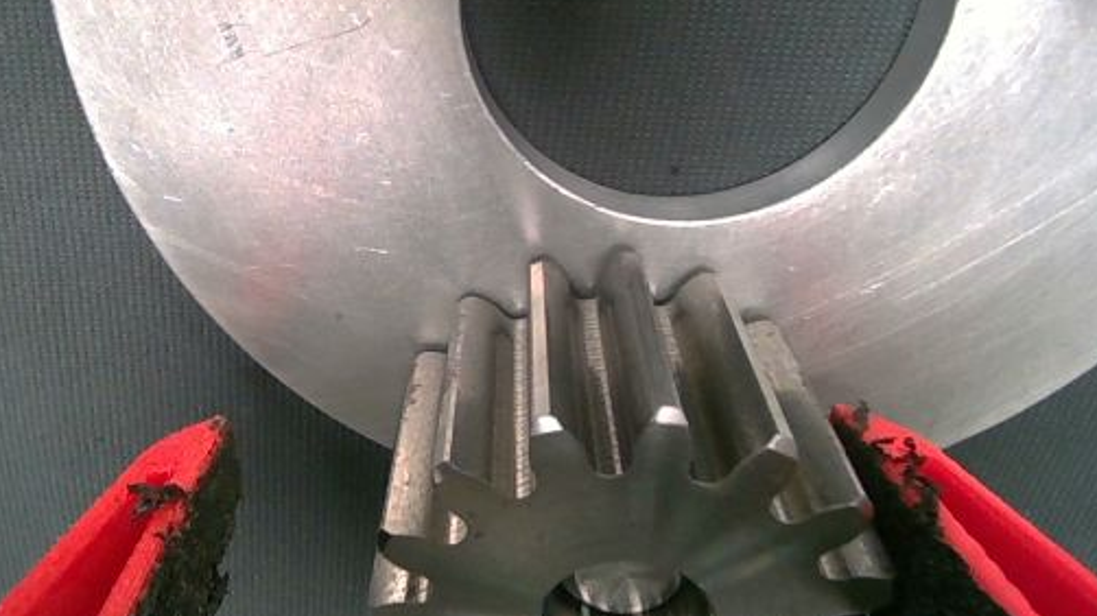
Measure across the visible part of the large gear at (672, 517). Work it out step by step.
True span ≈ 4.8 cm
Opposite edges: (395, 467), (880, 555)
Span in pixels = √((880 − 395)² + (555 − 467)²) = 493 px
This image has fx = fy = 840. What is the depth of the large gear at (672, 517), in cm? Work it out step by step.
Depth = focal length × true span ÷ span in pixels = 840 × 4.8 ÷ 493 = 8.2 cm
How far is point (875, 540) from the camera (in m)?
0.08
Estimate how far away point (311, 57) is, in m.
0.09
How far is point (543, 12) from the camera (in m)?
0.10
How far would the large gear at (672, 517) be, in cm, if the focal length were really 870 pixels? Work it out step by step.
Depth = focal length × true span ÷ span in pixels = 870 × 4.8 ÷ 493 = 8.5 cm
